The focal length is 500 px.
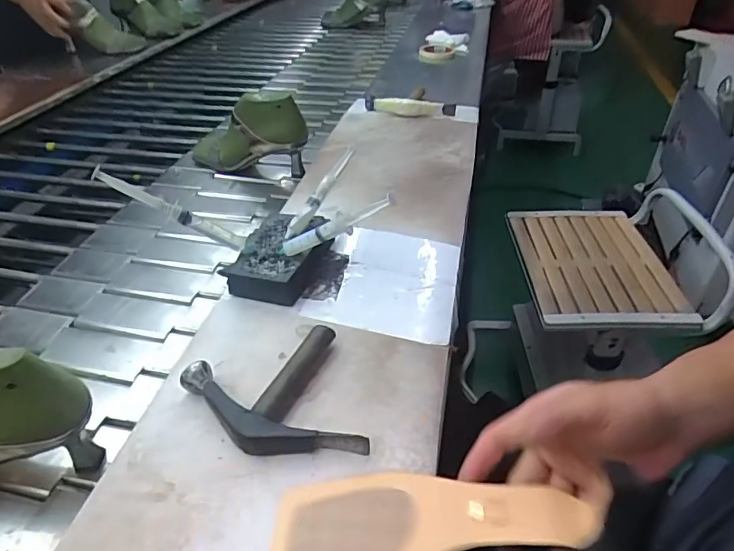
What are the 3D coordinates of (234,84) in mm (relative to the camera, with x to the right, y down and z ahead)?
(-369, -531, 1385)

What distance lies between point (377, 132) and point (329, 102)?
33.6 centimetres

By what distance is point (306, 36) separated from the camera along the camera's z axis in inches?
67.71

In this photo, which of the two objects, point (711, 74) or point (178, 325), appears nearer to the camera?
point (178, 325)

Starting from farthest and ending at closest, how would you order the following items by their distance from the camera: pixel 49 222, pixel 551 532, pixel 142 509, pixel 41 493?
pixel 49 222, pixel 41 493, pixel 142 509, pixel 551 532

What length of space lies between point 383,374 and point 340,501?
0.410 feet

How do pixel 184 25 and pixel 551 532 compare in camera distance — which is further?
pixel 184 25

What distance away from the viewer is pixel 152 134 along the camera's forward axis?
108.8 cm

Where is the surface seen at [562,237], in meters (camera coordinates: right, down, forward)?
(0.431, -0.084, 1.096)

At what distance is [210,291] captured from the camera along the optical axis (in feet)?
2.094

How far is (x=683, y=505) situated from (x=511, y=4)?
215.5cm

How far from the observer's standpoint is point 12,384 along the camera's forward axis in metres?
0.369

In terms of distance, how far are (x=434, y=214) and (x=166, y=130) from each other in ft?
2.453

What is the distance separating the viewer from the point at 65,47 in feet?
4.812

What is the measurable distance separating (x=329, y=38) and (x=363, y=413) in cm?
167.8

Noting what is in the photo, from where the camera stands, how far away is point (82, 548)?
13.46 inches

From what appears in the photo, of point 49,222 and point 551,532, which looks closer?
point 551,532

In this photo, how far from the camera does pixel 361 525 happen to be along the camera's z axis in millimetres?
349

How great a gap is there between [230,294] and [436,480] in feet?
0.971

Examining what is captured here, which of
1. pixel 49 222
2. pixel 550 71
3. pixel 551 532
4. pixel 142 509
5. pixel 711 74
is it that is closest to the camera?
pixel 551 532

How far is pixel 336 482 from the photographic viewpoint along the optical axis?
37.4cm

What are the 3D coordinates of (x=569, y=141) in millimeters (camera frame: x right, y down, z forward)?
(1007, -665, 2483)

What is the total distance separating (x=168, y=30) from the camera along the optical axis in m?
1.681
